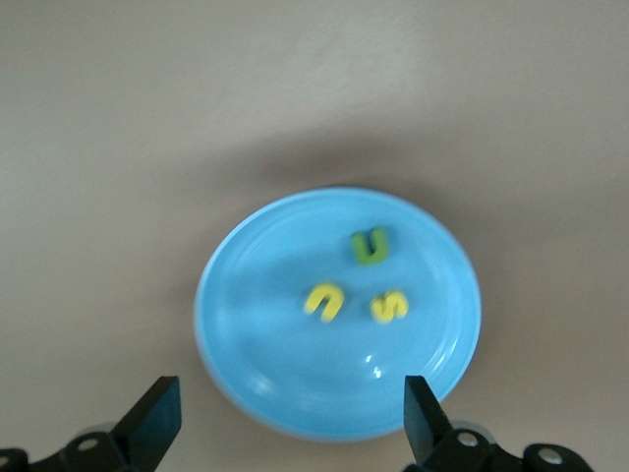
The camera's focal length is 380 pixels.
Question: From the jaws, how far left or right is the blue plate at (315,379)? Tell me briefly.
Answer: Close to 0.9 cm right.

Question: If the hand keeps moving straight where it points, how far until the fingertips are level with the blue plate? Tell me briefly.
Answer: Looks like 12.8 cm.

